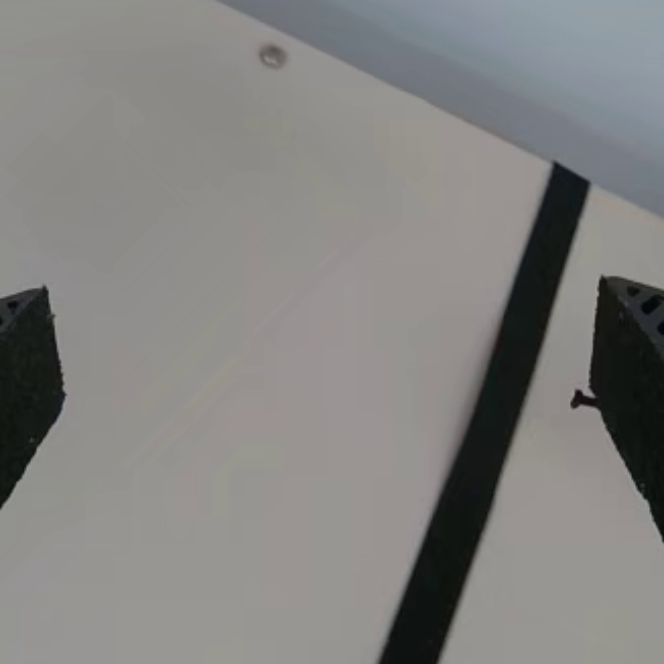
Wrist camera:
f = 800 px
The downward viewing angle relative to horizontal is 67°.
